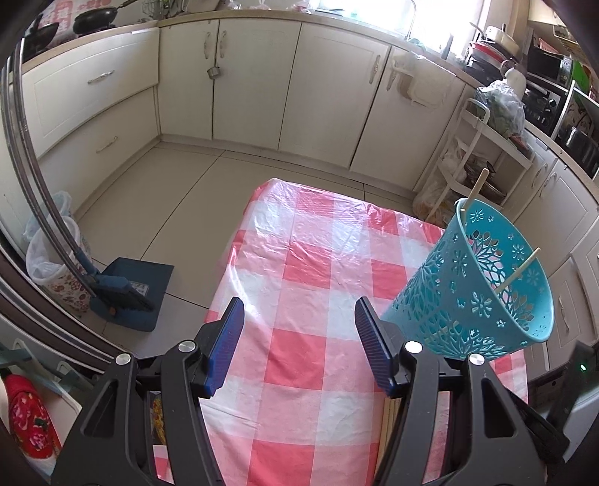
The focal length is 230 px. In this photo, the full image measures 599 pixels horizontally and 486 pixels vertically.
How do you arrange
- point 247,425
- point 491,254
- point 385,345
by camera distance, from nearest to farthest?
point 385,345, point 247,425, point 491,254

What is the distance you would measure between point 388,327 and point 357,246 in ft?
0.73

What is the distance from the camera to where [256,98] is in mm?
896

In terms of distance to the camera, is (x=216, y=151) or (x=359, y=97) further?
(x=216, y=151)

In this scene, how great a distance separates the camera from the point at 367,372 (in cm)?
20.0

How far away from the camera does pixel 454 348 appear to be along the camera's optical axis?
0.12 metres

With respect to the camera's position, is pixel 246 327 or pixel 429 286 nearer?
pixel 429 286

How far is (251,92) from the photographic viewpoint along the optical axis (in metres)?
0.88

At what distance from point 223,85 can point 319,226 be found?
0.97 metres

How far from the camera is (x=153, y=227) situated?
2.526 feet

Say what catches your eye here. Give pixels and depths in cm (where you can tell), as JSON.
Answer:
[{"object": "lined bin", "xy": [56, 258]}, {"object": "blue dustpan", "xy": [131, 295], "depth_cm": 39.4}, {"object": "red-and-white checked table", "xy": [300, 299], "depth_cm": 23.9}, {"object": "white shelf cart", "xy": [483, 157], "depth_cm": 78.0}, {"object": "teal perforated utensil basket", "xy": [483, 284], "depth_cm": 9.5}]

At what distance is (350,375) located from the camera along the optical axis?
19.5 cm

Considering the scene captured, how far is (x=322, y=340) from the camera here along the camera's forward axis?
0.21 meters

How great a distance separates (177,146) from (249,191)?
0.61m

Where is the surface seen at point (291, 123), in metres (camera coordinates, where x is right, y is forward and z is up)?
(-0.028, 0.976, 0.557)

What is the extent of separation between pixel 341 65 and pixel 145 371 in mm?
1043

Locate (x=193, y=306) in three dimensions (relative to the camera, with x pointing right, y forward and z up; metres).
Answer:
(-0.312, 0.619, -0.191)

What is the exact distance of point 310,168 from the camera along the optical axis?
1164mm
